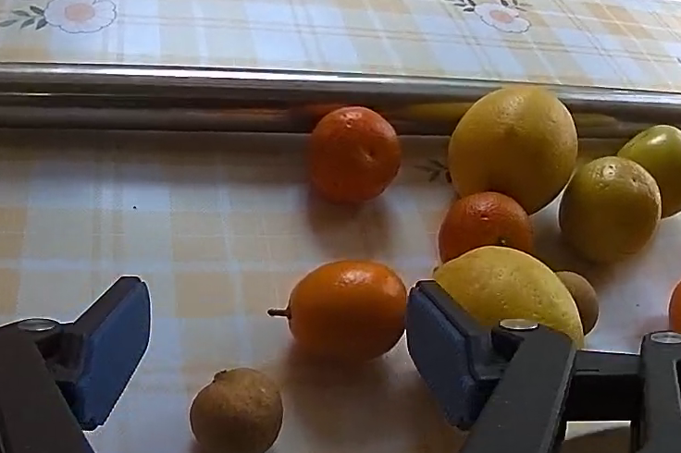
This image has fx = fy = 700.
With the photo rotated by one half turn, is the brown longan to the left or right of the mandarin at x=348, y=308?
right
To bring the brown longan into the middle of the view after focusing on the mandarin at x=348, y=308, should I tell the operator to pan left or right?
left
